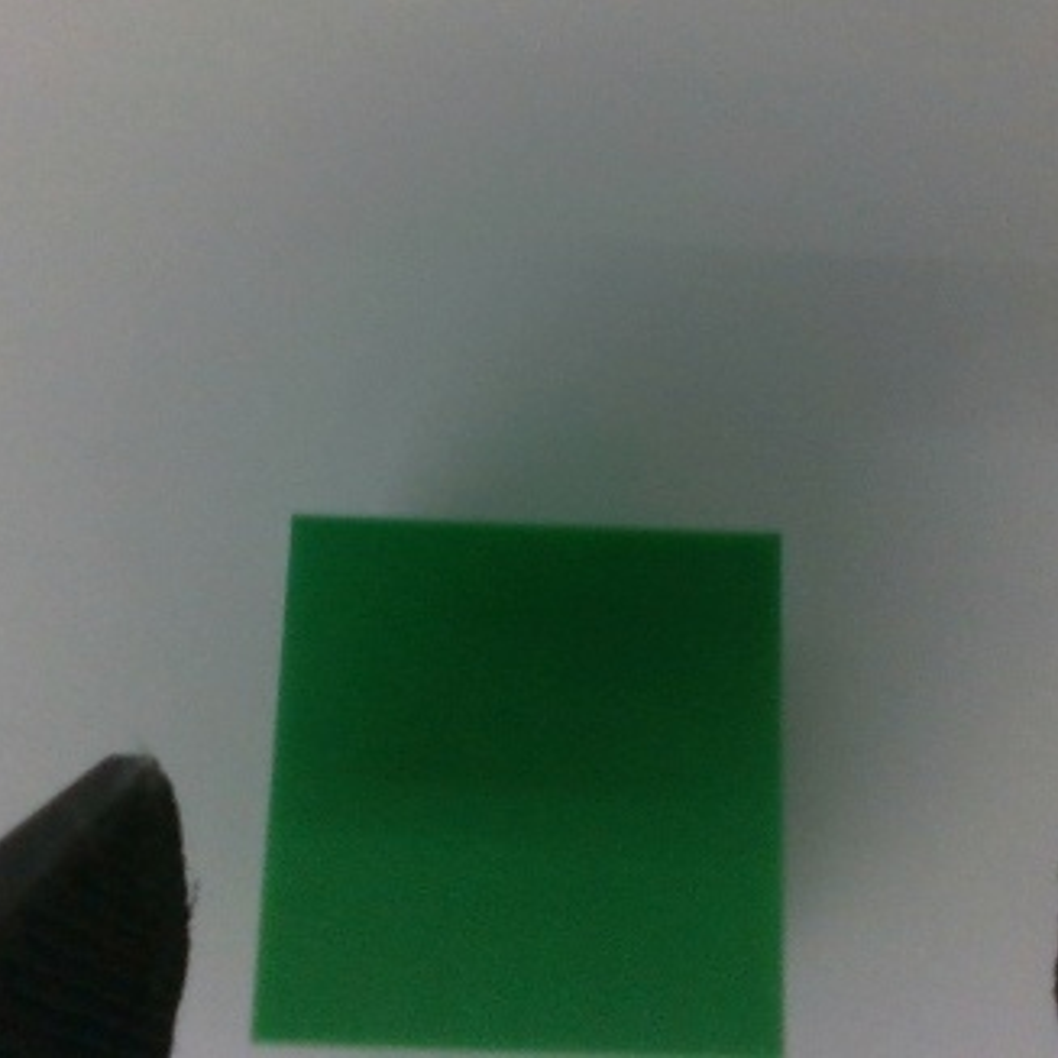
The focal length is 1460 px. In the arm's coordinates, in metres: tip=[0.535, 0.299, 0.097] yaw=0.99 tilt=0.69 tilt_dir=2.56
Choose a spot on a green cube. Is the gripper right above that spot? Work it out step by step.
Green cube: pixel (529, 774)
Spot straight below the gripper: (603, 895)
Offset right in the image ≈ -0.007 m
Offset up in the image ≈ 0.011 m
Image right, in the arm's axes = (cos(yaw), sin(yaw)) = (cos(0.99), sin(0.99)) = (0.549, 0.836)
Image up, in the arm's axes = (-sin(yaw), cos(yaw)) = (-0.836, 0.549)
Move = offset right × image right + offset up × image up = -0.007 × (0.549, 0.836) + 0.011 × (-0.836, 0.549) = (-0.013, 0.000) m
Goal = tip + move = (0.535, 0.299) + (-0.013, 0.000) = (0.522, 0.299) m
Distance to move = √((-0.013)² + 0.000²) = 0.013 m
Lined up (within 0.02 m)? 0.013 < 0.02, so yes
